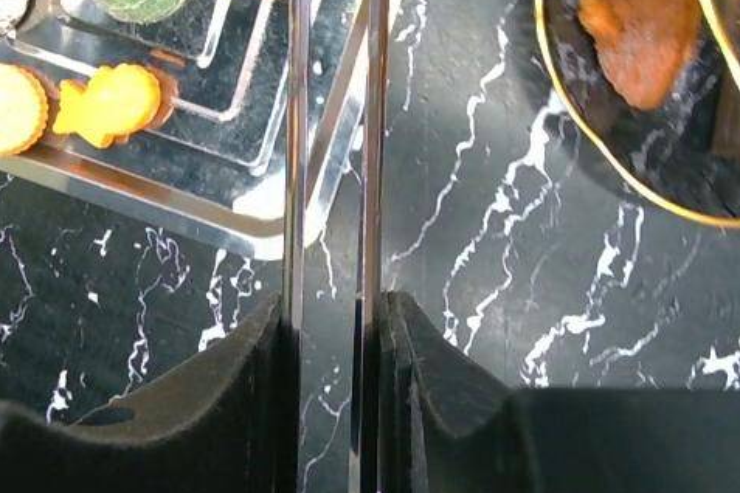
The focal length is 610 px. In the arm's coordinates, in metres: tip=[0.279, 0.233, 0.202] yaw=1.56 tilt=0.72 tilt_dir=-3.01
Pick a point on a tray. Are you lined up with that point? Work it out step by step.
Tray: at (204, 177)
Spot straight below the gripper: (386, 206)
Gap right in the image ≈ -0.100 m
Gap up in the image ≈ 0.014 m
Image right, in the arm's axes = (cos(yaw), sin(yaw)) = (cos(1.56), sin(1.56)) = (0.011, 1.000)
Image up, in the arm's axes = (-sin(yaw), cos(yaw)) = (-1.000, 0.011)
Move = gap right × image right + gap up × image up = -0.100 × (0.011, 1.000) + 0.014 × (-1.000, 0.011) = (-0.015, -0.100) m
New position = tip + move = (0.279, 0.233) + (-0.015, -0.100) = (0.264, 0.133) m
Distance to move = √((-0.015)² + (-0.100)²) = 0.101 m
Lined up (within 0.02 m)? 0.101 ≥ 0.02, so no
